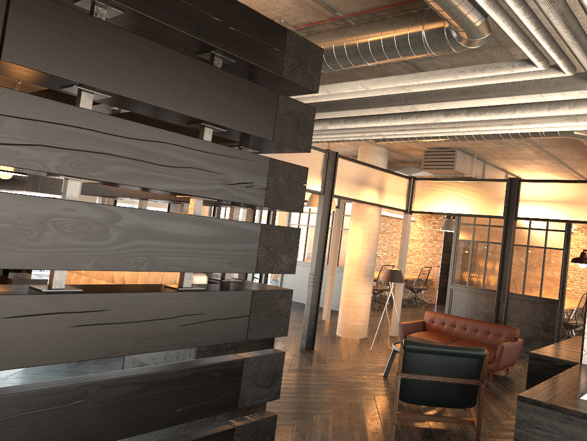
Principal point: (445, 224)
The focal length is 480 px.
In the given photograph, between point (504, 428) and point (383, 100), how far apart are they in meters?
3.10

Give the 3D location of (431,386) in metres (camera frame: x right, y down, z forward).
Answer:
(-0.11, 1.32, 3.91)

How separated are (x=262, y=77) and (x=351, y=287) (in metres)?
5.12

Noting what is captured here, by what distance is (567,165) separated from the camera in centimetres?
762

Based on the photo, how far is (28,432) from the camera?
1902mm

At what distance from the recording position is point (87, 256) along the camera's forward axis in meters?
2.03

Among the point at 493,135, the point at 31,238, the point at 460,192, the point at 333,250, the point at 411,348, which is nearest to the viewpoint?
the point at 31,238

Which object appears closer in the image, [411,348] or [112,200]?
[411,348]

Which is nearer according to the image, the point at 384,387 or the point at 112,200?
the point at 112,200

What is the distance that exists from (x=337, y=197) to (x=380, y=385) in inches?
108

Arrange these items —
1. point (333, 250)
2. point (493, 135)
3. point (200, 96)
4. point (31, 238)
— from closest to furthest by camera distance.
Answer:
point (31, 238) < point (200, 96) < point (493, 135) < point (333, 250)

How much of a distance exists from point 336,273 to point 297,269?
124 cm

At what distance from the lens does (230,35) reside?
8.26 ft

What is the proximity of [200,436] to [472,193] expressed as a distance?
564cm

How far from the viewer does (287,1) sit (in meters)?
3.23

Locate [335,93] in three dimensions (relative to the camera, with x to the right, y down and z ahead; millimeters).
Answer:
(-923, -1106, 4020)

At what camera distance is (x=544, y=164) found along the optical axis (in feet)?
25.4

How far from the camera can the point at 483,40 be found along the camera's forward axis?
2.78 metres

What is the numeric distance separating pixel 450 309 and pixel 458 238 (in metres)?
1.33

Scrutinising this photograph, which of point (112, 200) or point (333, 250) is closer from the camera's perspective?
point (112, 200)

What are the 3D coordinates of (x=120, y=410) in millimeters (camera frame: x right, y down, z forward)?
(-1483, 845, 2182)

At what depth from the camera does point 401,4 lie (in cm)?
308

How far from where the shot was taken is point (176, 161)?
2.32 meters
